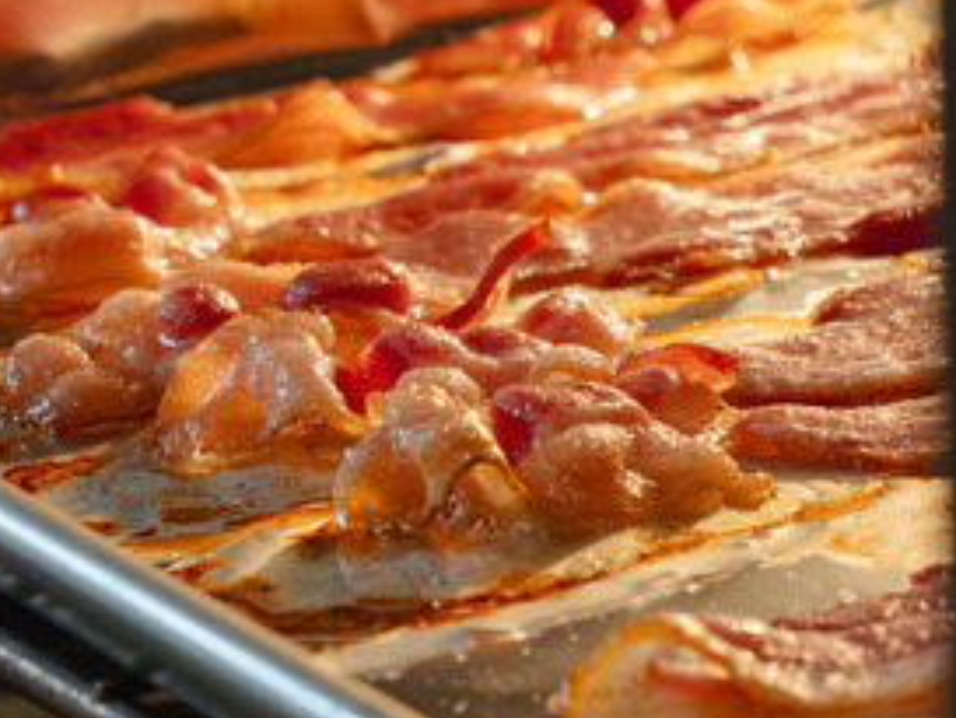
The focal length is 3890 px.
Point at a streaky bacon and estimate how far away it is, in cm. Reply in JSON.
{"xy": [733, 131], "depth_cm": 92.8}
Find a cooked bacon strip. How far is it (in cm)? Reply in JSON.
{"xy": [663, 190], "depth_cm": 88.2}
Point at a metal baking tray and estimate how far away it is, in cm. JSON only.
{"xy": [127, 600], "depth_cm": 66.8}
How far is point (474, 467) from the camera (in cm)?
73.3
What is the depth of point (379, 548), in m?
0.73
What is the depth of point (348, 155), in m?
0.97
